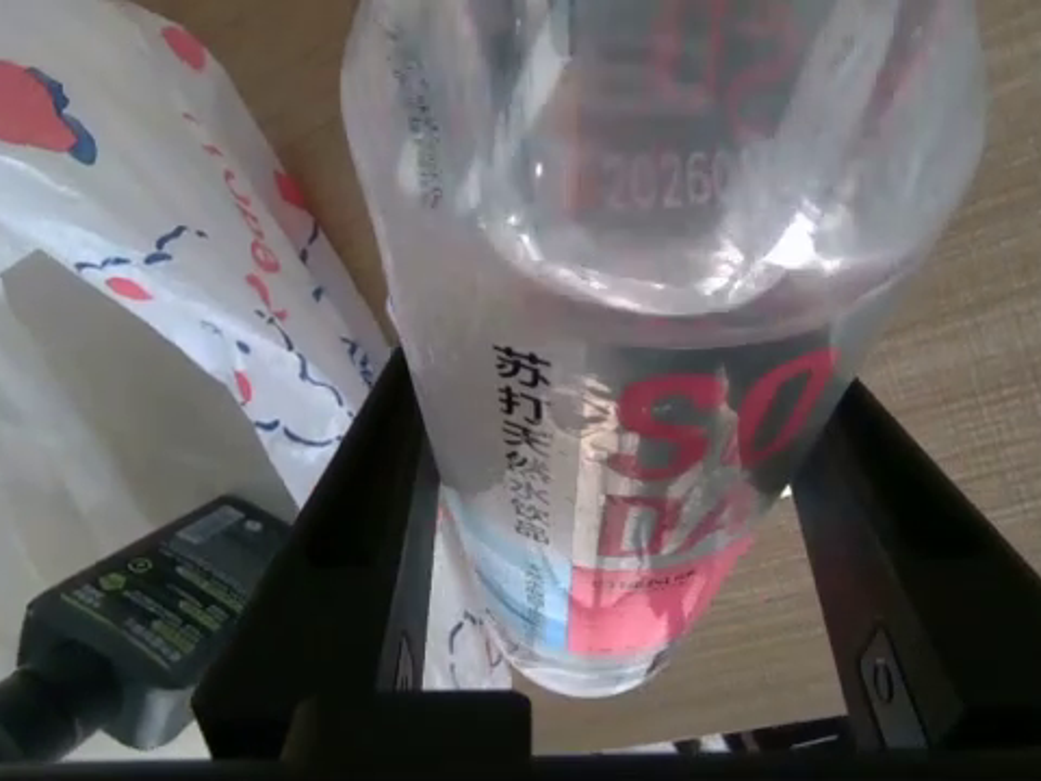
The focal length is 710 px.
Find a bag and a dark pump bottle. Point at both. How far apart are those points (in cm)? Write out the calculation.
Bag: pixel (66, 172), depth ≈ 15.6 cm
Dark pump bottle: pixel (129, 628), depth ≈ 24.0 cm
Difference in the image plane ≈ 13.5 cm
Depth difference = 24.0 − 15.6 = 8.4 cm
Total distance = √(difference in the image plane² + depth difference²) = √(13.5² + 8.4²) = 15.9 cm
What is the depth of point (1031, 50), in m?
0.21
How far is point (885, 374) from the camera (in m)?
0.24
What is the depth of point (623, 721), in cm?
29.4
